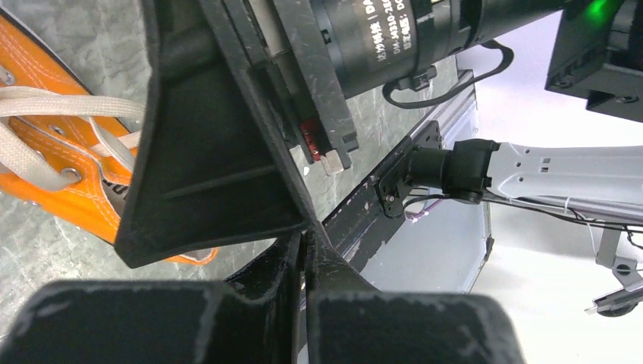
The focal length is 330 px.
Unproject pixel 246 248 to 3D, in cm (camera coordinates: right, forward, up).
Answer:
(-7.7, 33.7, -6.6)

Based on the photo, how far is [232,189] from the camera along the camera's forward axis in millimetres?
111

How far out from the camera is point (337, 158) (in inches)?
4.59

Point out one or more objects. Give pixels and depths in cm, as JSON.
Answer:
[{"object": "shoe", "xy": [53, 177], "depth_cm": 15.8}]

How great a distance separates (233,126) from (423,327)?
0.280ft

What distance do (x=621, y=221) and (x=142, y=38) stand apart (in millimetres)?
829

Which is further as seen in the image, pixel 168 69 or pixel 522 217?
pixel 522 217

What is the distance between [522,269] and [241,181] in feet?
3.98

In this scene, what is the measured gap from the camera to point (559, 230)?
96.3 centimetres

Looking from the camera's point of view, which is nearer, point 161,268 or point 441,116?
point 161,268

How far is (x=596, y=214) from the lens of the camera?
0.64m

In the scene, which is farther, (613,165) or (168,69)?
(613,165)

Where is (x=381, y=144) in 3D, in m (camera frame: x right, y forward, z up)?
(0.088, 0.480, 0.058)

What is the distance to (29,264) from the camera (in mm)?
213

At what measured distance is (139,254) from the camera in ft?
0.39

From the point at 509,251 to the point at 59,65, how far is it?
1.22 m

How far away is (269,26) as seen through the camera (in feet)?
0.31

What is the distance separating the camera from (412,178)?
0.52m
